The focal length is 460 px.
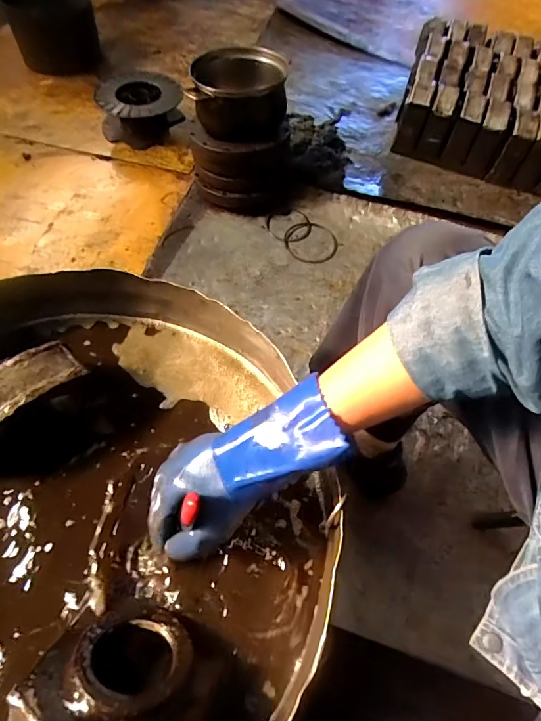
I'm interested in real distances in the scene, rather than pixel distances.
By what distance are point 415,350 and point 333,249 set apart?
0.856 m

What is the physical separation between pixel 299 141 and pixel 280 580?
3.948ft

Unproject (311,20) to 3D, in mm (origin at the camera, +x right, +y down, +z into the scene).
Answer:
(153, -1252, 1684)

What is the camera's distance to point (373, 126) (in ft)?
4.628

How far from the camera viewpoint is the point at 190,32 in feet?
5.527

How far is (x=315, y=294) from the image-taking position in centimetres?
107.0

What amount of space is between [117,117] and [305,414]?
129.7 centimetres

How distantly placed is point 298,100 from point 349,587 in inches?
55.22

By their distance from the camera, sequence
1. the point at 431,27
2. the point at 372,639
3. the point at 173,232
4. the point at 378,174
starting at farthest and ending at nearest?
1. the point at 431,27
2. the point at 378,174
3. the point at 173,232
4. the point at 372,639

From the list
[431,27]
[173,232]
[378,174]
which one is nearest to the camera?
[173,232]

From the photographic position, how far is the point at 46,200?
4.147 ft

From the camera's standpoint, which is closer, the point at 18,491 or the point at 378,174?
the point at 18,491

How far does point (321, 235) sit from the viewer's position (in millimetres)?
1166

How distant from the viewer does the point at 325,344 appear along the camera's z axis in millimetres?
653

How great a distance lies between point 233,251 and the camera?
43.74 inches

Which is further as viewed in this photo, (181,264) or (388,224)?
(388,224)

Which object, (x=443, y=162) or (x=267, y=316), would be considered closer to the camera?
(x=267, y=316)

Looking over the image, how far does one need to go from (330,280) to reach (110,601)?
825mm

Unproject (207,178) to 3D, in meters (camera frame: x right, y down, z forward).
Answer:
(-0.157, -0.452, 1.137)

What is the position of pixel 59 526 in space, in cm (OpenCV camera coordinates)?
(-23.3, 18.4, 50.4)

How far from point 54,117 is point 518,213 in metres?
1.460

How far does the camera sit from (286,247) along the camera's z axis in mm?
1125

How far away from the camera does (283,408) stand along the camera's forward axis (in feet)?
1.303
